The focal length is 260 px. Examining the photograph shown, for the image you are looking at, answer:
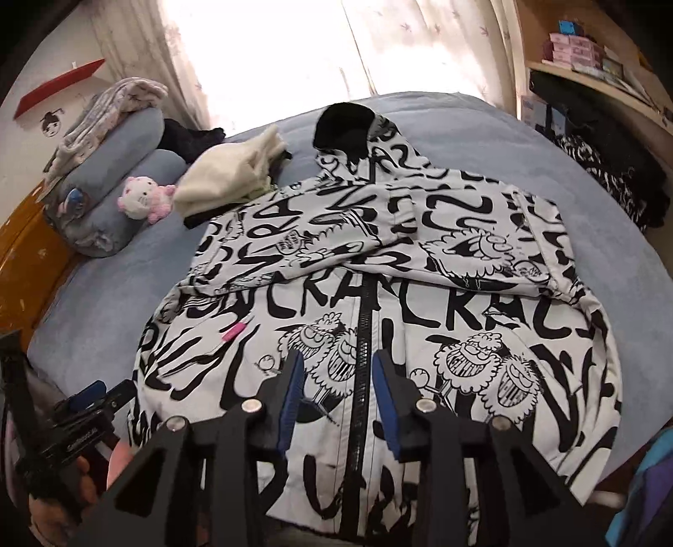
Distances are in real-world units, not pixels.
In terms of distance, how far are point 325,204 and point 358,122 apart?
1.008 ft

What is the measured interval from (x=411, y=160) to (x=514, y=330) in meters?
0.431

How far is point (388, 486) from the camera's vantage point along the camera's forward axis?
146 mm

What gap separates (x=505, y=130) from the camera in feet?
1.807

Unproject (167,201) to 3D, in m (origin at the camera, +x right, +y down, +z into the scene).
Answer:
(-0.609, -0.316, 0.735)

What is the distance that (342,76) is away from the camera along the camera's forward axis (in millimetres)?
1017

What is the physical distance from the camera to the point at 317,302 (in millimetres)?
294

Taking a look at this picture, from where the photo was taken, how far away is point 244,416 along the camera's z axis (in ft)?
0.223

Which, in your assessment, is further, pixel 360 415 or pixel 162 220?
pixel 162 220

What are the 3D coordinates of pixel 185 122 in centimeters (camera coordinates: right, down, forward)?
(-93.0, -103.0, 112.5)

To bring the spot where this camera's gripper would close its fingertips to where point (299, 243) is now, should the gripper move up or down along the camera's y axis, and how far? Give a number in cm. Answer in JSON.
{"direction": "up", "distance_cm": 10.5}

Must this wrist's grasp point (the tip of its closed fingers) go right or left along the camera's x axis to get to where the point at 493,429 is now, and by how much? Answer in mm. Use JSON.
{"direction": "right", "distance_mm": 46}

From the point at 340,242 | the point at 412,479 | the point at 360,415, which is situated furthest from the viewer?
the point at 340,242

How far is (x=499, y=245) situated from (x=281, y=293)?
30.0cm

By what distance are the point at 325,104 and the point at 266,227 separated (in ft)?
3.796

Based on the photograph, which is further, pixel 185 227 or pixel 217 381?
pixel 185 227

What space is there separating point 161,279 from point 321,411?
46.4 centimetres

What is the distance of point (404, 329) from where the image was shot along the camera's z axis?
0.233 meters

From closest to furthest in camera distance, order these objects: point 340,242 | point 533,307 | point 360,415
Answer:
point 360,415 < point 533,307 < point 340,242

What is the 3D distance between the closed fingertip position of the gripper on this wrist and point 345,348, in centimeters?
10.0

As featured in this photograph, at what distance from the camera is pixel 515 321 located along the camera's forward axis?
221 millimetres

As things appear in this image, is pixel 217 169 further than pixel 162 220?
No

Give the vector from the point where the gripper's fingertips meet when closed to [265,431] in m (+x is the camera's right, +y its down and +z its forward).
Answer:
(-0.023, 0.006, -0.063)

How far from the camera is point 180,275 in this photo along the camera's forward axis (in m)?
0.446

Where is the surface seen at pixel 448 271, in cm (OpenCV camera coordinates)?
(13.3, -2.1, 28.4)

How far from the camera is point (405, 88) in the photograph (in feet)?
3.352

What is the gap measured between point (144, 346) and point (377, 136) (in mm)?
635
